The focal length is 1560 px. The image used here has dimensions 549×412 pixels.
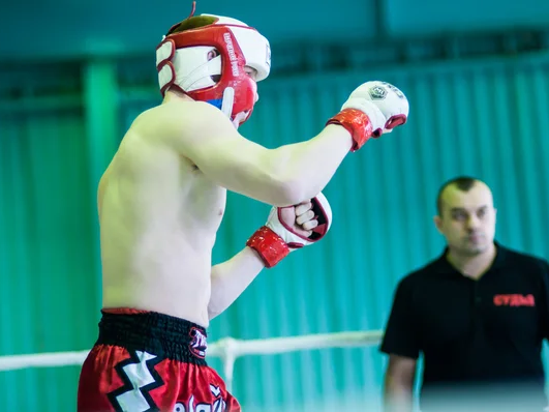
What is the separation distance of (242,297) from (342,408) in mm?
1104

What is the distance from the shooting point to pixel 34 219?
39.0 feet

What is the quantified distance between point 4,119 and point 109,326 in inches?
340

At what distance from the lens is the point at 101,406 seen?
3459 mm

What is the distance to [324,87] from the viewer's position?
11805 mm

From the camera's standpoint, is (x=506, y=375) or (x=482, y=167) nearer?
(x=506, y=375)

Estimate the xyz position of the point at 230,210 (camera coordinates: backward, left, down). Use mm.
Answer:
(-11555, 330, 35)

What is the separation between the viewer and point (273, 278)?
37.7 ft

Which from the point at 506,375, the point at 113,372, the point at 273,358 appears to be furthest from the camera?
the point at 273,358

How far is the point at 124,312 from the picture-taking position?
3.61 meters

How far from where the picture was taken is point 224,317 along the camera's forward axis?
1151cm

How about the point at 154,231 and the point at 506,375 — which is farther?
the point at 506,375

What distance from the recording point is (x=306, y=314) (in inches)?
450

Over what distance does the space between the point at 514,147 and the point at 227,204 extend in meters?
2.17

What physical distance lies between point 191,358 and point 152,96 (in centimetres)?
819

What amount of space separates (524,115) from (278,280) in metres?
2.20

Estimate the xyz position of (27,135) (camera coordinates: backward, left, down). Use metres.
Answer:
(-12.04, 1.91, -0.55)

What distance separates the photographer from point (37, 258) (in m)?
11.8

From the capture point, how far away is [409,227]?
11500 mm

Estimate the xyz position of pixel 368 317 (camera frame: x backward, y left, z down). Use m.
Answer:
(-11.44, -0.69, 0.82)

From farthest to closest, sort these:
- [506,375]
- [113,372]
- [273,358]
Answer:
[273,358]
[506,375]
[113,372]

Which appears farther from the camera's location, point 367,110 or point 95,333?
point 95,333

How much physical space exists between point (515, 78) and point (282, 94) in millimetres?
1757
